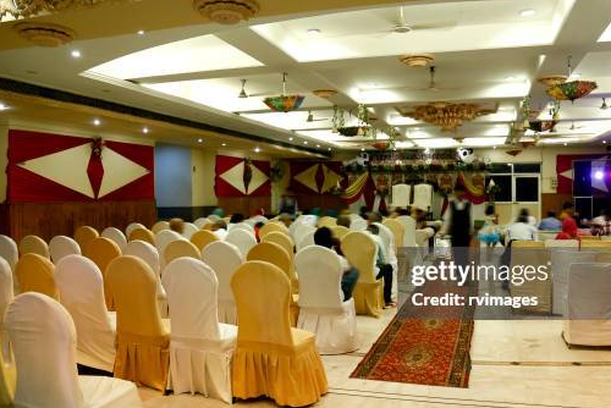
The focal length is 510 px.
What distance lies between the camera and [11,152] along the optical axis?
971 centimetres

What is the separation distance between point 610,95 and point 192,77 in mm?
7175

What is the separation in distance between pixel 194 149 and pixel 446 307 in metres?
10.9

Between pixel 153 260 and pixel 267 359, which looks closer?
pixel 267 359

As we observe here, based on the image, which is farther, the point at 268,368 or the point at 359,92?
the point at 359,92

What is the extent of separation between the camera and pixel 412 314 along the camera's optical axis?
6463mm

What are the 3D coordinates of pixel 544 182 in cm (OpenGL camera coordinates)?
(909, 81, -1897)

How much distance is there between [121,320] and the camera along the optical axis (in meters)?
4.04

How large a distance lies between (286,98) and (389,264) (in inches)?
110

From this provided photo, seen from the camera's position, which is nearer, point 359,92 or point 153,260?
point 153,260

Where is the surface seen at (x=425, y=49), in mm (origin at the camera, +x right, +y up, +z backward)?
(1520, 1950, -6350)

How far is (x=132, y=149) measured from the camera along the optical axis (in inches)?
504

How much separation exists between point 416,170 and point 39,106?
42.5 ft

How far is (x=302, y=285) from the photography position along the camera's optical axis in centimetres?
505

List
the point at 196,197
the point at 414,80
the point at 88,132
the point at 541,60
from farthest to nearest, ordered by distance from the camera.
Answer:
1. the point at 196,197
2. the point at 88,132
3. the point at 414,80
4. the point at 541,60

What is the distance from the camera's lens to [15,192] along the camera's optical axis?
32.3 ft

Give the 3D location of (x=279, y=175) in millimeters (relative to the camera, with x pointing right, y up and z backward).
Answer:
(-1058, 1172, -20849)

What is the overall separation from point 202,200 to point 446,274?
8.96 metres

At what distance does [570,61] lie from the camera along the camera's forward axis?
20.8 feet

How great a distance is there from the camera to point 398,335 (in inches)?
216

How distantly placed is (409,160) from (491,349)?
14062 mm

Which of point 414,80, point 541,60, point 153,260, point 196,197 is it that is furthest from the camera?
point 196,197

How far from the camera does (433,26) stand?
238 inches
